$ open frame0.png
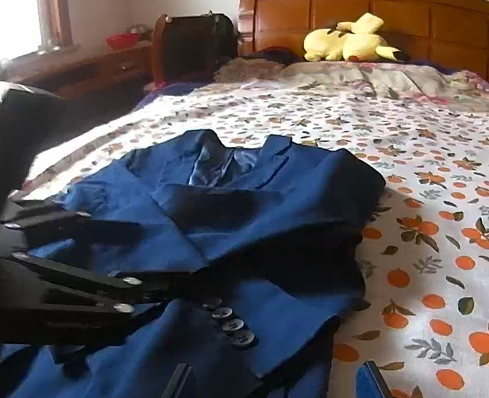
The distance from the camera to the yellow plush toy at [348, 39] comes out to 63 inches.
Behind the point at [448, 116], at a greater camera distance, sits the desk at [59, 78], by 25 inches.
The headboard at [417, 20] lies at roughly 61 inches from the camera.
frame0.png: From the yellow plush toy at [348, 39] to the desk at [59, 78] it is 54 inches.
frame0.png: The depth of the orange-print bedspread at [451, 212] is 15 inches.
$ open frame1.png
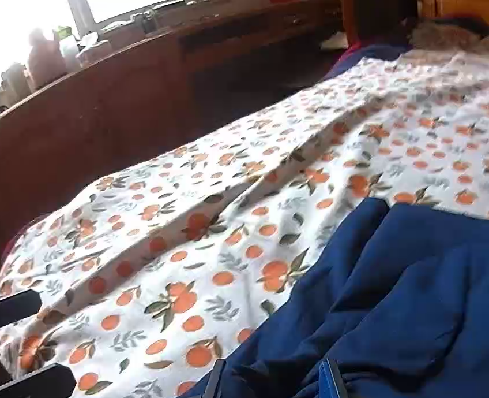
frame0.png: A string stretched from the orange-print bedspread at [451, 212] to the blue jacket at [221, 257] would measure 12 inches.
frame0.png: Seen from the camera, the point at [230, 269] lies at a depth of 11 inches.
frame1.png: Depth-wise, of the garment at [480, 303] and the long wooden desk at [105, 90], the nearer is the garment.
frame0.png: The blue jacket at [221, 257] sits 11 inches from the camera.
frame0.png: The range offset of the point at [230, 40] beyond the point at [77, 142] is 40 inches.
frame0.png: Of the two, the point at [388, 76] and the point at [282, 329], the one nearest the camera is the point at [282, 329].
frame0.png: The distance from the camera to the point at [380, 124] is 30 inches.
